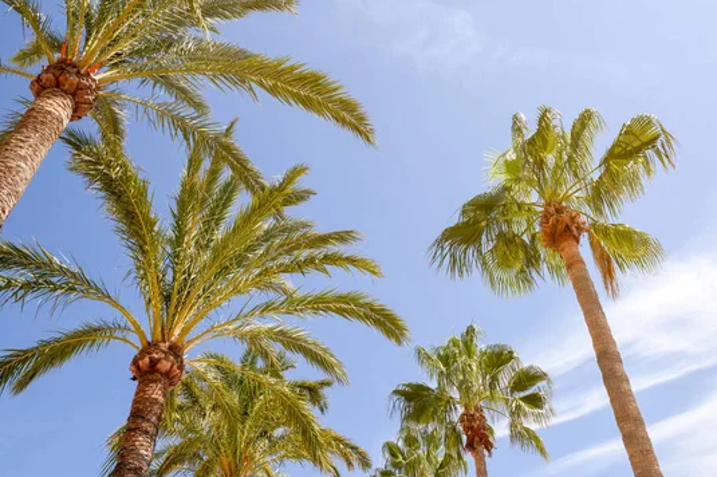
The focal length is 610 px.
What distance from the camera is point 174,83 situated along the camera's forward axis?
11.0m

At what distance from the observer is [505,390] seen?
18.2 m

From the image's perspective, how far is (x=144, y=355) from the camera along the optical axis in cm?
905

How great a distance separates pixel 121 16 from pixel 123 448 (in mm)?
5883

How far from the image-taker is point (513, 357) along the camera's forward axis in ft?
60.6

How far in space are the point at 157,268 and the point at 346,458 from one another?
7.17 meters

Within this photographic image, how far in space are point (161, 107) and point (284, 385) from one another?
5.07 metres

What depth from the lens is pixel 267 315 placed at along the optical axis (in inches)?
395

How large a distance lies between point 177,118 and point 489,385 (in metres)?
12.6

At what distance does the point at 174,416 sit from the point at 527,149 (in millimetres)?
9472

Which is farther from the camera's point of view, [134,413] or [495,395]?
[495,395]

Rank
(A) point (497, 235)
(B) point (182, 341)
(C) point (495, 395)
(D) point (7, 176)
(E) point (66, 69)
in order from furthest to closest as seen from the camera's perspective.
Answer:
(C) point (495, 395), (A) point (497, 235), (B) point (182, 341), (E) point (66, 69), (D) point (7, 176)

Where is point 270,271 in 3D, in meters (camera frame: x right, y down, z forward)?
(-1.43, 0.53, 9.85)

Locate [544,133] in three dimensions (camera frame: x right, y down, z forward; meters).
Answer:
(3.39, -1.91, 11.08)

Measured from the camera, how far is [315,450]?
994 centimetres

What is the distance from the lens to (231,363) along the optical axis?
10936mm

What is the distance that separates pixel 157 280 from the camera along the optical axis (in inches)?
383

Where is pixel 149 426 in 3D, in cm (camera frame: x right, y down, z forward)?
(-285, 257, 833)

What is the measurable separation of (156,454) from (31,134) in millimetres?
13198

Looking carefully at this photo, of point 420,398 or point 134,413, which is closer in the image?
point 134,413

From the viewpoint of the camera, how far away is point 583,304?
9.84 metres

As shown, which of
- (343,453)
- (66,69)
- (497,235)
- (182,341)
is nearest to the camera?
(66,69)

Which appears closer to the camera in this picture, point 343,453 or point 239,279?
point 239,279
